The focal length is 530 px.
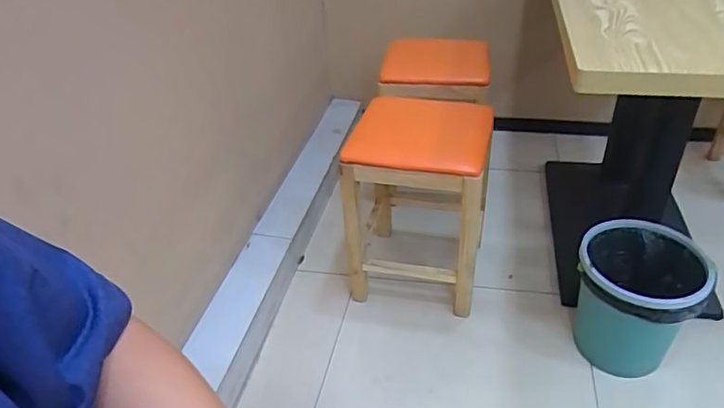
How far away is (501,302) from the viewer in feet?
4.494

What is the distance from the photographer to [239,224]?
50.55 inches

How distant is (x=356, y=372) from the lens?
119.6 cm

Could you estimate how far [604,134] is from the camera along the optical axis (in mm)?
2030

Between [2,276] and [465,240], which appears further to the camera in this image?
[465,240]

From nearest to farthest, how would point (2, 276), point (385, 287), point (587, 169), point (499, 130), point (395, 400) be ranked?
point (2, 276) < point (395, 400) < point (385, 287) < point (587, 169) < point (499, 130)

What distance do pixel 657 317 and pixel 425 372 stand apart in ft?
1.657

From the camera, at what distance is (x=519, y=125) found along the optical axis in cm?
212.3

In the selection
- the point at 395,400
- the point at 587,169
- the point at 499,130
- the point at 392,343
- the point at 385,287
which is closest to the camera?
the point at 395,400

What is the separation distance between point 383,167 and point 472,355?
50.7 centimetres

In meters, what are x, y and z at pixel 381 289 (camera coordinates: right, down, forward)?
(0.053, 0.227, 1.411)

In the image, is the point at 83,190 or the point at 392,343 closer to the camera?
the point at 392,343

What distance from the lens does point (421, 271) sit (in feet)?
4.246

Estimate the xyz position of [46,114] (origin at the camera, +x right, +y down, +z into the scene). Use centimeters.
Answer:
(-82.6, -23.4, 146.3)

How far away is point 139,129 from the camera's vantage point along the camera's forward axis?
1.375 metres

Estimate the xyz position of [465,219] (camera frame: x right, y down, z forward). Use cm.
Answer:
(23.4, 3.5, 118.7)

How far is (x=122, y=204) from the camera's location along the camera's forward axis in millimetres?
1404

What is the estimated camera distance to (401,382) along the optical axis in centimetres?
118.0

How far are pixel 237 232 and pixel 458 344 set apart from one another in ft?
1.954

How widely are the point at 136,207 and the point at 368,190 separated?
66.3 cm

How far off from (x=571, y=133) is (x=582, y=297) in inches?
37.66

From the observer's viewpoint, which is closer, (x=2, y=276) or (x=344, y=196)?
(x=2, y=276)

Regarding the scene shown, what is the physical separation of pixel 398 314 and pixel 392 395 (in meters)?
0.230
